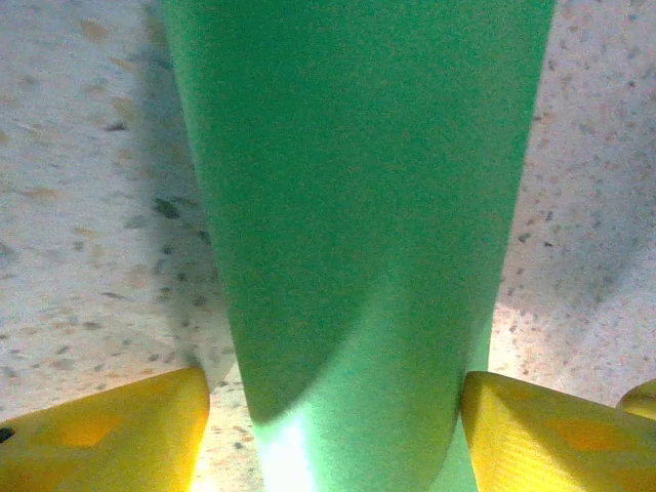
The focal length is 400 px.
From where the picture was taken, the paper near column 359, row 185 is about 71 mm away.
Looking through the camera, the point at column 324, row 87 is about 64 mm away.
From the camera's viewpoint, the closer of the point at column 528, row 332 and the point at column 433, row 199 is the point at column 433, row 199.
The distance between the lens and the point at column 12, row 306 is 71 mm.
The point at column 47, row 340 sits 75 mm from the camera.
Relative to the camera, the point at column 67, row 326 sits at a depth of 76 mm.
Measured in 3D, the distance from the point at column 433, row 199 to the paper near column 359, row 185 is 15 mm.
